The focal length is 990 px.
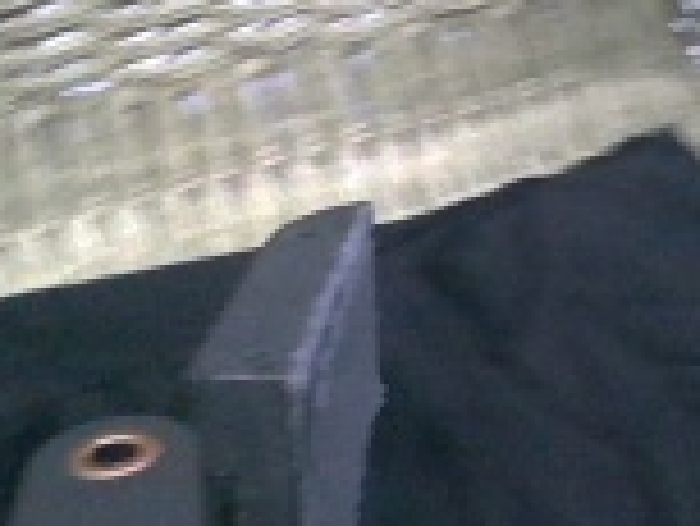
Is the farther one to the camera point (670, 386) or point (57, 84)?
point (57, 84)

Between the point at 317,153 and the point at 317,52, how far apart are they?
0.097ft

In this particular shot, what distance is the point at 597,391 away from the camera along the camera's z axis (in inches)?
8.42

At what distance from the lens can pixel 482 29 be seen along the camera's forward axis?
0.270 m

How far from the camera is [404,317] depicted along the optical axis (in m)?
0.225

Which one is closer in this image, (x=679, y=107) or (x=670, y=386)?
(x=670, y=386)

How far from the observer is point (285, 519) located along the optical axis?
74 millimetres

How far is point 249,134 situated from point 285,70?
0.021 meters

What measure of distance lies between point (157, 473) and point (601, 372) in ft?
0.535

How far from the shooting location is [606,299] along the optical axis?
0.225 metres

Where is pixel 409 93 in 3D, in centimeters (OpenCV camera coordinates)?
(1.6, -4.5, 26.1)

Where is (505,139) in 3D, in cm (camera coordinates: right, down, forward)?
(4.1, -3.2, 25.4)

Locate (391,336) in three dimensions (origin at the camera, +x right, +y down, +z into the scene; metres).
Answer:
(0.010, 0.016, 0.223)

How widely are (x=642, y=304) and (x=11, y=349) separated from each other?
14.0 centimetres

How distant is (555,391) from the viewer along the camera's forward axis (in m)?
0.214

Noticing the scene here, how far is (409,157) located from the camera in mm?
252

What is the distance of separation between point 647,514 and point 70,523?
0.526 ft

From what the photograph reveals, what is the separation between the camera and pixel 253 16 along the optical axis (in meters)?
0.246

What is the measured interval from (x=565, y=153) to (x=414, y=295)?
0.060 m

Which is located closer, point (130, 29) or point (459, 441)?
point (459, 441)

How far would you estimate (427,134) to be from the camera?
0.255 metres
